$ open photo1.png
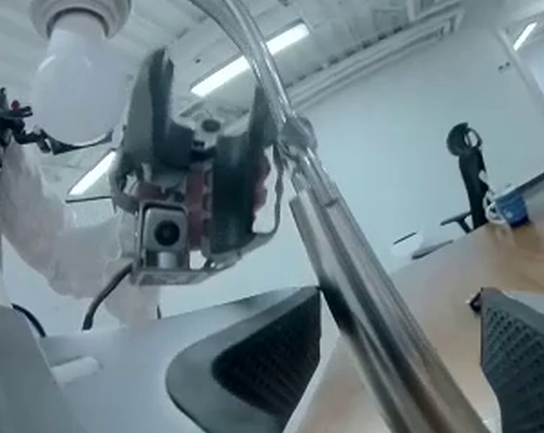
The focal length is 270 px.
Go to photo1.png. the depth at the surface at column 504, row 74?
About 2.02 meters
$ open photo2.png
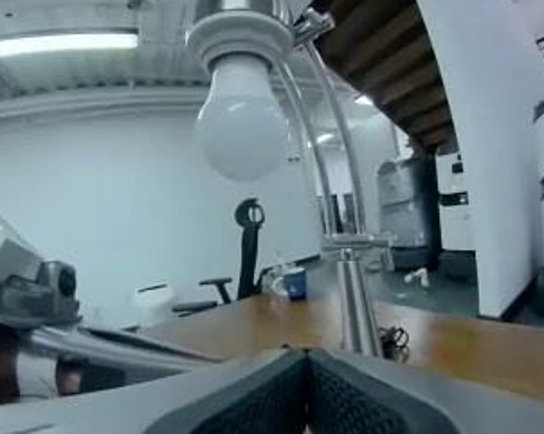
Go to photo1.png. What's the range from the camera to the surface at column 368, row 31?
About 2.54 meters
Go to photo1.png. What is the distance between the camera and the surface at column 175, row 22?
About 1.98 meters
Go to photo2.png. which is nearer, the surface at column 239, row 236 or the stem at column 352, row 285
The stem at column 352, row 285
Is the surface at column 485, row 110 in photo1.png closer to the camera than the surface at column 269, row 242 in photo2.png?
Yes
